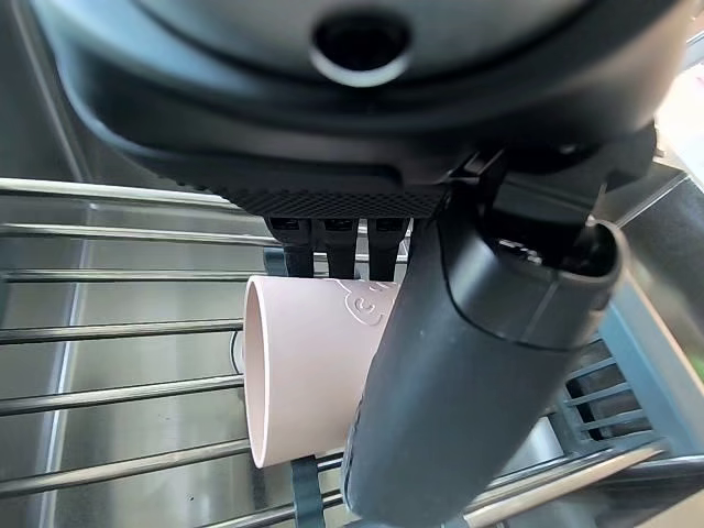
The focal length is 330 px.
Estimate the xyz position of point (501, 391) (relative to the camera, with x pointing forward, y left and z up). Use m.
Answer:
(0.067, -0.027, -0.023)

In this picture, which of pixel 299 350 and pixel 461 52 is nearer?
pixel 461 52

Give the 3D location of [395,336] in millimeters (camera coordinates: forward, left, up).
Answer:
(81, -7, -14)

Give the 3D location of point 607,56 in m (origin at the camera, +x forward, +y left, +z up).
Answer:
(0.041, -0.029, 0.027)

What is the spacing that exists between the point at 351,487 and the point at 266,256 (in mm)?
112

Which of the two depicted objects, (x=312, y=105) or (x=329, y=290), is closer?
(x=312, y=105)

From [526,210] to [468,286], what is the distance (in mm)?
17

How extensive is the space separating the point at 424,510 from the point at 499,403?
5.1 centimetres

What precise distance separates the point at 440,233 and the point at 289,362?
84mm

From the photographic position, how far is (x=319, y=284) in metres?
0.14

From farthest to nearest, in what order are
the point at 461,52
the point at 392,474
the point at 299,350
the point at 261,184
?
the point at 299,350
the point at 392,474
the point at 261,184
the point at 461,52

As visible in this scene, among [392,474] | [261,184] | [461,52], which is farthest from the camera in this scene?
[392,474]

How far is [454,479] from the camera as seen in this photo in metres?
0.09

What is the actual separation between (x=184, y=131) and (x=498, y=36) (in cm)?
4.7

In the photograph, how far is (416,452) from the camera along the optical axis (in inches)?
3.34

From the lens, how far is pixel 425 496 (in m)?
0.09

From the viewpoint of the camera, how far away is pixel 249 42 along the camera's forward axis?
0.141ft

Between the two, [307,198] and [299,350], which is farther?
[299,350]

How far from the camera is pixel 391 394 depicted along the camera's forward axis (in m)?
0.08

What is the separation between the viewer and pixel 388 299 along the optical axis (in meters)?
0.14

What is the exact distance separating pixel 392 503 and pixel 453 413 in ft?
0.15

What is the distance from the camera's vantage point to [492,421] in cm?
7.2

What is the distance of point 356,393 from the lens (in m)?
0.13
